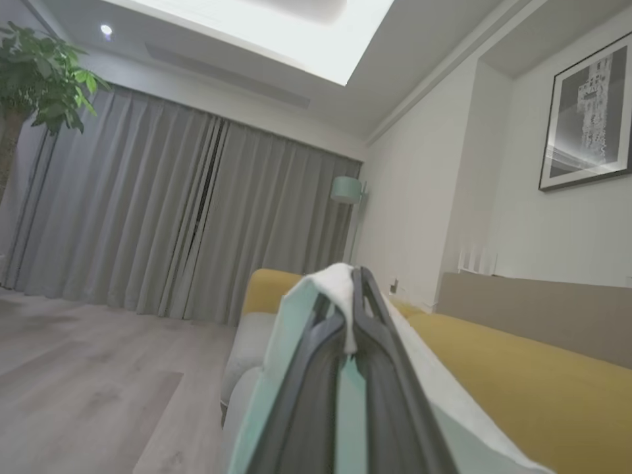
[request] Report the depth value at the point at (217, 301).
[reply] 322.9 cm.
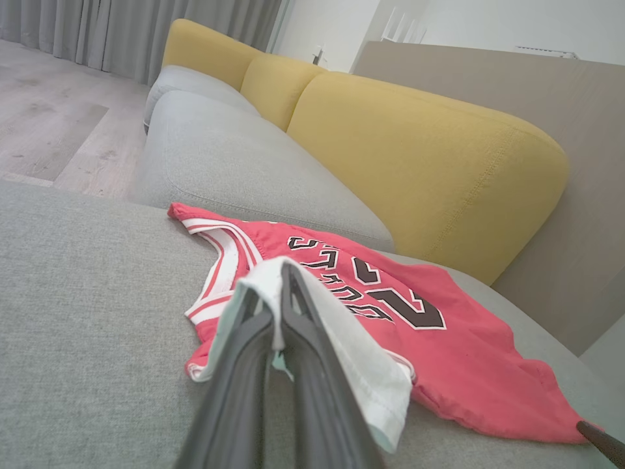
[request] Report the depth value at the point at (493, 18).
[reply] 144.6 cm.
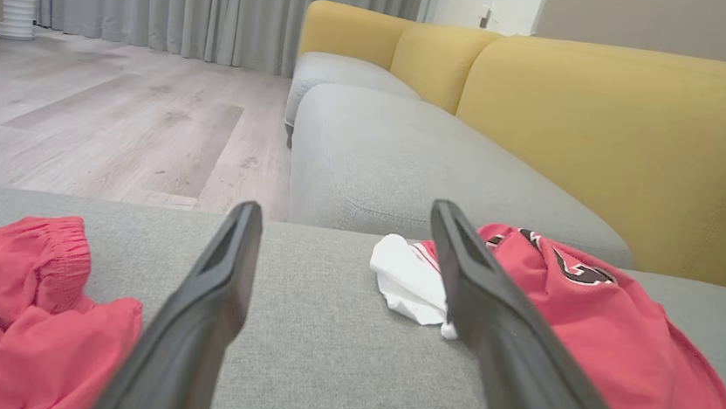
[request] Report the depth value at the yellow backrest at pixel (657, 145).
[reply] 80.4 cm.
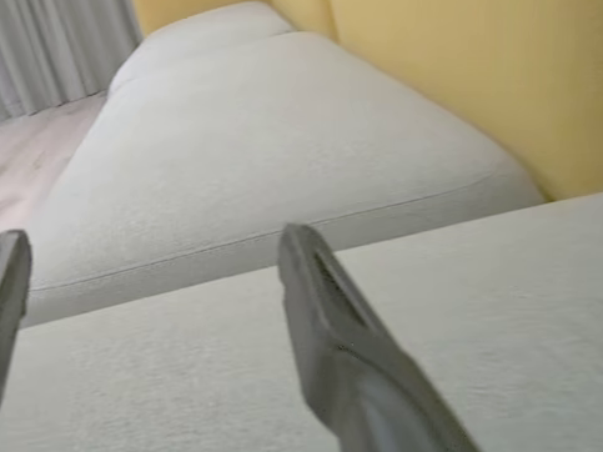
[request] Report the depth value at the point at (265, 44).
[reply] 142.9 cm.
